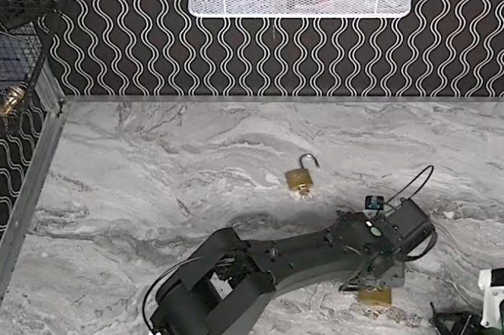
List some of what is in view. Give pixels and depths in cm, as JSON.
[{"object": "small brass padlock", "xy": [300, 182], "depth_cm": 106.9}]
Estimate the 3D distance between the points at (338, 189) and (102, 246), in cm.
46.6
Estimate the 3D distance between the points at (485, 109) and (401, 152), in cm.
24.3
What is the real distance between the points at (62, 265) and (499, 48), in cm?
99.7
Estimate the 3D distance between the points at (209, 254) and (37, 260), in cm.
56.8
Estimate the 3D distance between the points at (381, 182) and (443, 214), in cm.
13.5
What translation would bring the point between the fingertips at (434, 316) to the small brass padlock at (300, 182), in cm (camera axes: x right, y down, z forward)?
-21.0, -20.7, 20.6
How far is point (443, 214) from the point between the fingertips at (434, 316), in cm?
24.1
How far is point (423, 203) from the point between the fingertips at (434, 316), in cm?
25.9
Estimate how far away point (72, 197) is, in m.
1.065
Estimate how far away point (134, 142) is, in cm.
115.3
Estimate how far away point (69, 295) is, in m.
0.935
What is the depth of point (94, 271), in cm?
96.7
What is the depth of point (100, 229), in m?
1.015
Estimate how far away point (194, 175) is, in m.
1.096
